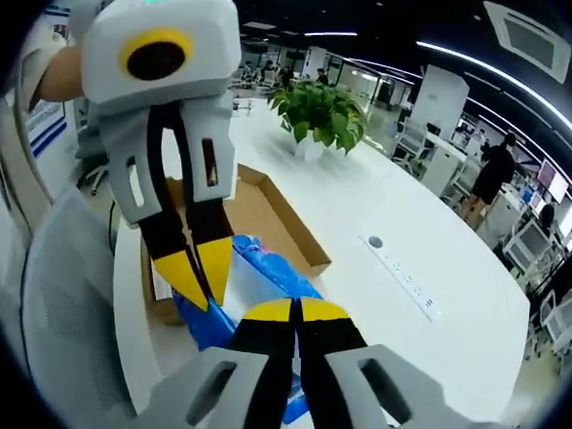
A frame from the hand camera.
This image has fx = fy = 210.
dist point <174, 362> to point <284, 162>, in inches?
26.7 inches
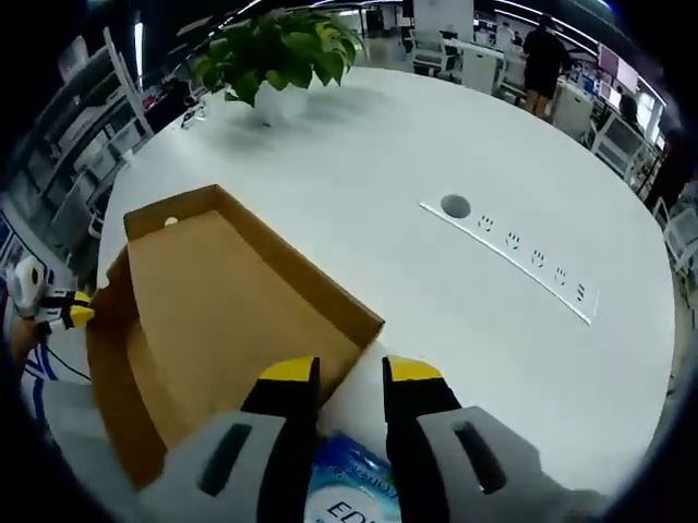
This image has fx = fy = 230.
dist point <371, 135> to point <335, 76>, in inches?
6.1 inches
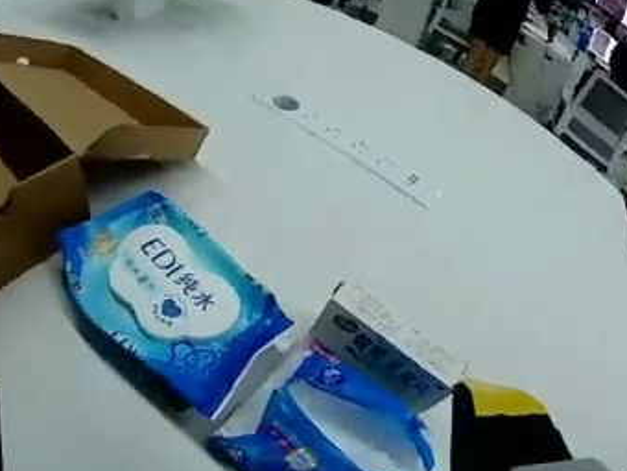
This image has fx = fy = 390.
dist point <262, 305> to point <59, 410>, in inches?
6.7 inches
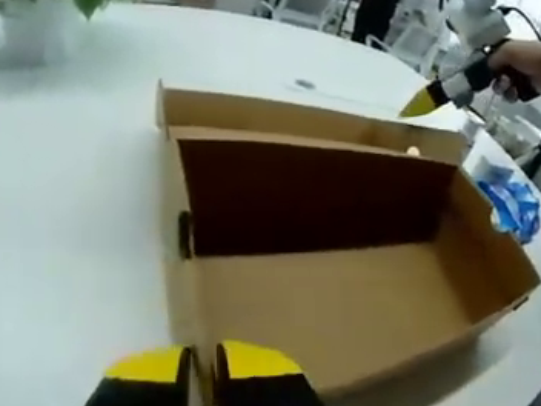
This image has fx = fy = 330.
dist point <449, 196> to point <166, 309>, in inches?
11.7 inches
